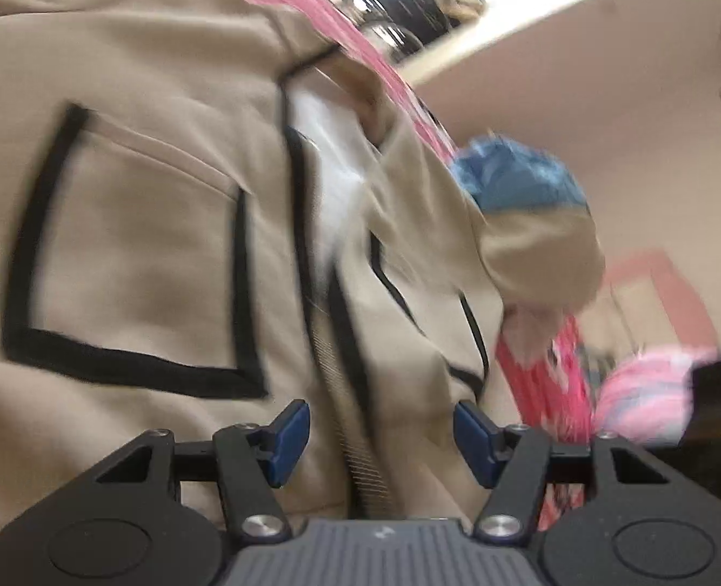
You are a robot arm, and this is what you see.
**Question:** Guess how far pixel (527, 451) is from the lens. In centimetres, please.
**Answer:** That's 8.3 centimetres.

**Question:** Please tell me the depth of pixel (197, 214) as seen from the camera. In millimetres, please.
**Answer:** That's 181 millimetres.

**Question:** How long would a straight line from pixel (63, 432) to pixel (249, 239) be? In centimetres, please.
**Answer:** Around 13.9 centimetres.

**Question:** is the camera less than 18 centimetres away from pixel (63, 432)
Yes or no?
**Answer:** Yes.

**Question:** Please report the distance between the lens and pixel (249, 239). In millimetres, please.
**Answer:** Maybe 208 millimetres.

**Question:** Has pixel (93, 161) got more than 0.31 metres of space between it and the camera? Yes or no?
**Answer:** No.

